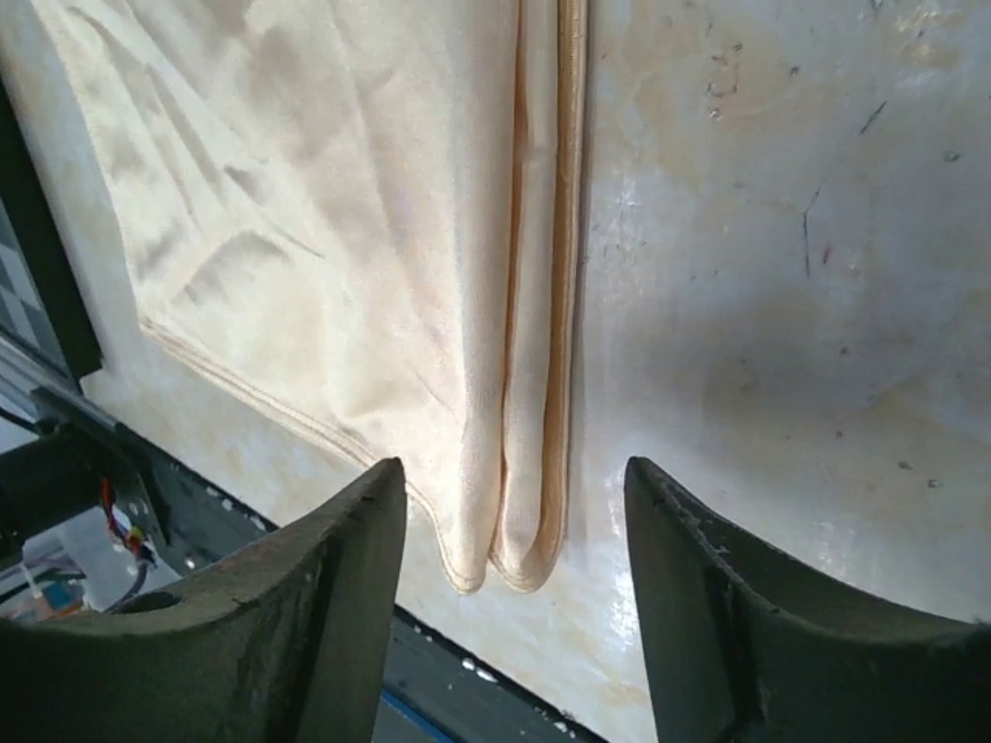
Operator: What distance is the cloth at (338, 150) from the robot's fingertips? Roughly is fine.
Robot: 0.11 meters
